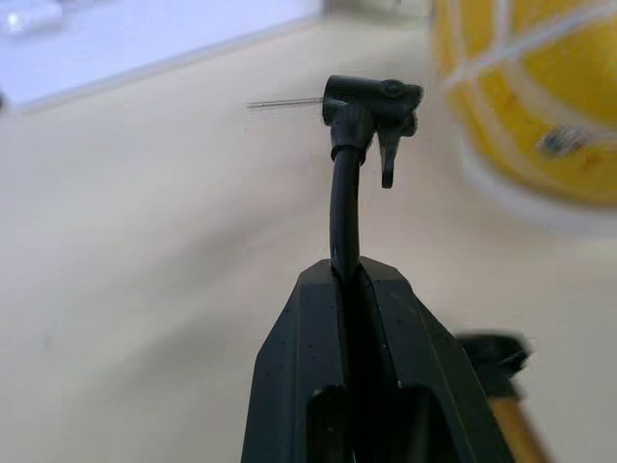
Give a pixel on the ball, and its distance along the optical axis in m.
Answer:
(540, 95), 0.120 m

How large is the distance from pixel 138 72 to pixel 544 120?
311 millimetres

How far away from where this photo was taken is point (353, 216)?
0.298ft

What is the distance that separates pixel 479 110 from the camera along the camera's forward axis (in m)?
0.144

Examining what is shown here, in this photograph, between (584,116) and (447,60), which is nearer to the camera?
(584,116)

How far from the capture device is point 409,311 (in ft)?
0.225

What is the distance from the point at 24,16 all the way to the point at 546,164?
1.096 feet

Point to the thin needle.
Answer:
(281, 102)

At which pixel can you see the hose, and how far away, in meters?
(344, 218), 0.090 meters

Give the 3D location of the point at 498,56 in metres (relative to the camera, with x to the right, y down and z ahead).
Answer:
(0.064, -0.058, 0.126)

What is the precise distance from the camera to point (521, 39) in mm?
117

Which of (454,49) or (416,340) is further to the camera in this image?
(454,49)

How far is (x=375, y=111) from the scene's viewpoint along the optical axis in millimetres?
108

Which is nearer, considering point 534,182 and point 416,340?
point 416,340

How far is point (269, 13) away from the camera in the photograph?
0.343 metres

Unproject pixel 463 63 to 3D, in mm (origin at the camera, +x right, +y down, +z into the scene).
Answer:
(58, -62, 142)

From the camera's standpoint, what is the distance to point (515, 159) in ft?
0.476

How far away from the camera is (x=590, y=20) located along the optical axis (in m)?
0.102

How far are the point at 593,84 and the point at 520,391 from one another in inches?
3.70
